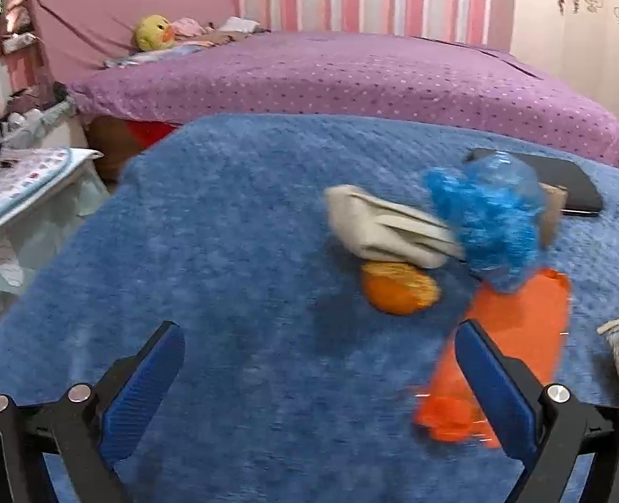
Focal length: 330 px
camera range to the spot at (457, 322) - 17.4 cm
larger camera distance the spot at (344, 94) or the spot at (178, 182) - the spot at (344, 94)
deeper of the spot at (165, 14) and the spot at (100, 209) - the spot at (165, 14)
depth order the spot at (248, 227) vs the spot at (161, 432) - farther - the spot at (248, 227)
direct distance the spot at (165, 14)–the spot at (161, 432) - 223.9 cm
